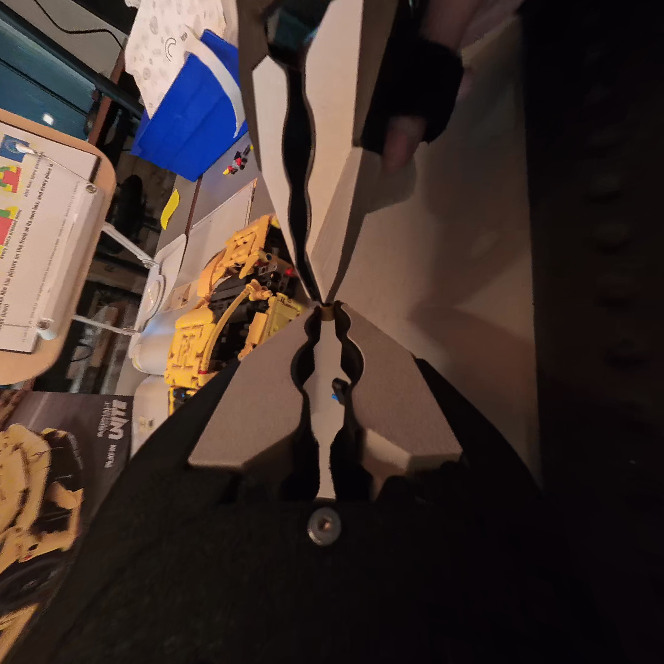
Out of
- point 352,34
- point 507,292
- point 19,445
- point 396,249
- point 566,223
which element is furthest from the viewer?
point 19,445

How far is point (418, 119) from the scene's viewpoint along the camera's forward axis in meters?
0.103

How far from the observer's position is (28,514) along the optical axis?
13.18 inches

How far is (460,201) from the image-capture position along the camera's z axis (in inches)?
6.74

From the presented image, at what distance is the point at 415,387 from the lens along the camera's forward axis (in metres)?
0.084

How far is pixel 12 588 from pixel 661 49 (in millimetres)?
663

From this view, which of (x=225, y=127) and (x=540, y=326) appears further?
(x=225, y=127)

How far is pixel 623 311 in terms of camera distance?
0.099 m

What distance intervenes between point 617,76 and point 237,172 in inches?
16.48

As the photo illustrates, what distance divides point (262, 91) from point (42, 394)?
470 millimetres

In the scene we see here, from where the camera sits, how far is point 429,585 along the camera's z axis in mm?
43

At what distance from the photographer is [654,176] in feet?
0.335

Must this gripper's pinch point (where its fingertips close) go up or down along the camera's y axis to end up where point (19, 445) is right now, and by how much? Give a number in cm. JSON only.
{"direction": "down", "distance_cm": 15.4}

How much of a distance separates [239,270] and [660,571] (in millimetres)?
295

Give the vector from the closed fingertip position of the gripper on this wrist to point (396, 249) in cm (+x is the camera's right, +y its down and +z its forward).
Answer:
(4.5, -4.3, 4.1)

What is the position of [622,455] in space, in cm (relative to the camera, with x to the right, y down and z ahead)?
(9.6, 4.1, 9.2)

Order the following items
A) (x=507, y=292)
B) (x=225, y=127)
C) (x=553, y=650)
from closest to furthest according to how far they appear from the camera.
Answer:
(x=553, y=650)
(x=507, y=292)
(x=225, y=127)

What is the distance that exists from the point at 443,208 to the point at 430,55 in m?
0.095

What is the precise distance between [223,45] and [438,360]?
0.417 metres

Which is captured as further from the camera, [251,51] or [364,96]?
[251,51]

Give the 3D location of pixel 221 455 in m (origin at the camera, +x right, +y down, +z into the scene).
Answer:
(-0.026, 0.029, 0.065)

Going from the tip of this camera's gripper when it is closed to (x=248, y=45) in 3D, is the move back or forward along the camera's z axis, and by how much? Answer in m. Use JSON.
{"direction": "back", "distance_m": 0.032}

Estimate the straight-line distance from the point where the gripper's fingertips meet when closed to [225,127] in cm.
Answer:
43.3

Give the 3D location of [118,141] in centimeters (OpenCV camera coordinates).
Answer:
(-121.3, -108.2, 158.0)

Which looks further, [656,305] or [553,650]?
[656,305]

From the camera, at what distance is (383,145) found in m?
0.100

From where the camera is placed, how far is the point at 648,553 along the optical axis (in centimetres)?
8.3
